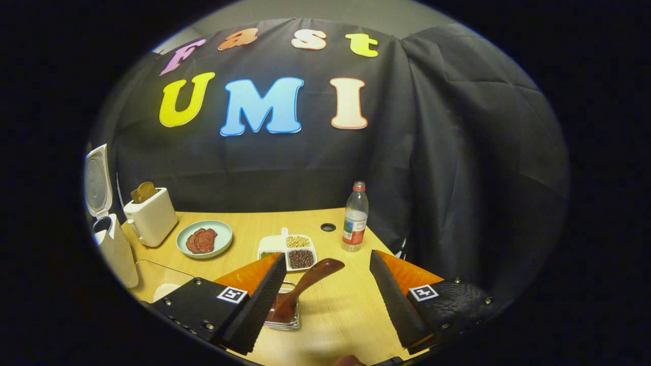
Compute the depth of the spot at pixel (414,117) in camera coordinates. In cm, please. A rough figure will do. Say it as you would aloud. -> Sixty-three centimetres
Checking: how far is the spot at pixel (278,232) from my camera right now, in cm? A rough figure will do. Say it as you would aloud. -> Fifty-two centimetres
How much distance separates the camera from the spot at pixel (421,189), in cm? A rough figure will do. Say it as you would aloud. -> Sixty-one centimetres
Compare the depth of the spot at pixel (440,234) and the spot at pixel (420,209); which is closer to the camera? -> The spot at pixel (440,234)
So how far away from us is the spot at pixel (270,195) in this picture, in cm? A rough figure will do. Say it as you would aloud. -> Sixty-nine centimetres
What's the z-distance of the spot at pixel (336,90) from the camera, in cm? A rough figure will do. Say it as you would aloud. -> Sixty-one centimetres
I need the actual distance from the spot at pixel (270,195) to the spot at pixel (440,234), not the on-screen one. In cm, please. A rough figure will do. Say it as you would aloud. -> Seventy-three centimetres
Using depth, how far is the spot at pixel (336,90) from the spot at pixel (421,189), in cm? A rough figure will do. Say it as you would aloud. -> Sixty-two centimetres
